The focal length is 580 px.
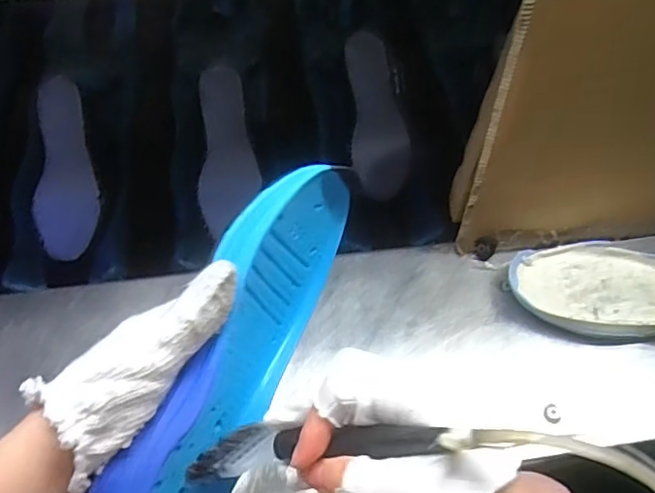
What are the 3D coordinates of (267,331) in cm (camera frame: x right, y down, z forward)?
(-3.8, 5.4, 36.7)

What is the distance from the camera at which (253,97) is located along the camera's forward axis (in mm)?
827

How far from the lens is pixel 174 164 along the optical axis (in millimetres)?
749

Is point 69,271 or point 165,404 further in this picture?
point 69,271

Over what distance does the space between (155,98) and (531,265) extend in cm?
56.5

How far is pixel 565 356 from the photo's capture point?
1.883ft

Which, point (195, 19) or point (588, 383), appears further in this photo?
point (195, 19)

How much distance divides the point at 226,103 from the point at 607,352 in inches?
20.30

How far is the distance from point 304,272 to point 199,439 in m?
0.121

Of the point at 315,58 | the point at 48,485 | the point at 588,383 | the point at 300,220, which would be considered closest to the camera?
the point at 48,485

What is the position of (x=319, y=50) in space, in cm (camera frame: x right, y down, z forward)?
(-1.3, -30.3, 90.1)

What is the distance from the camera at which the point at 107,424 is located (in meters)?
0.278

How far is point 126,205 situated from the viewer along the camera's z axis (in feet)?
2.347

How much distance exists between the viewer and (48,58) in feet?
2.826

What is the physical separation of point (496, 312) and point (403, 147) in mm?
255

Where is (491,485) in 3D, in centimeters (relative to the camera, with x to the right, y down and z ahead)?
(7.2, 10.4, 25.4)

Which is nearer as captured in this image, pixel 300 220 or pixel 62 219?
pixel 300 220

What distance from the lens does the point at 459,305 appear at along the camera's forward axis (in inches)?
23.91

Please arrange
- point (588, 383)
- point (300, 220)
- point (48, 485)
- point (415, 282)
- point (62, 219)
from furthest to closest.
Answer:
point (62, 219), point (415, 282), point (588, 383), point (300, 220), point (48, 485)

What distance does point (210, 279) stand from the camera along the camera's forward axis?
0.299m

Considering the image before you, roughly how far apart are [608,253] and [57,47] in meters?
0.817

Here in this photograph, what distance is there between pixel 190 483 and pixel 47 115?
1.737 feet

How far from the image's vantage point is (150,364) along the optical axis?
28.9 cm
